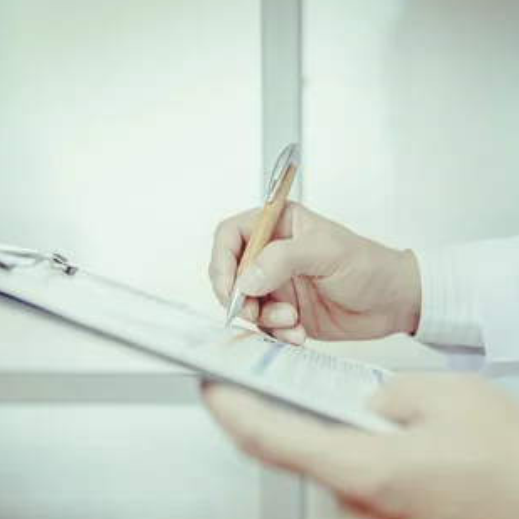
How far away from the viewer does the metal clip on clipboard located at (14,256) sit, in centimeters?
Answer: Roughly 57.0 cm.
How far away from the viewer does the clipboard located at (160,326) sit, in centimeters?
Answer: Roughly 51.2 cm.
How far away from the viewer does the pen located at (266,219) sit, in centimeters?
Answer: Roughly 70.0 cm.
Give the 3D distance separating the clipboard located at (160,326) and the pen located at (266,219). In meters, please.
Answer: 0.207 m
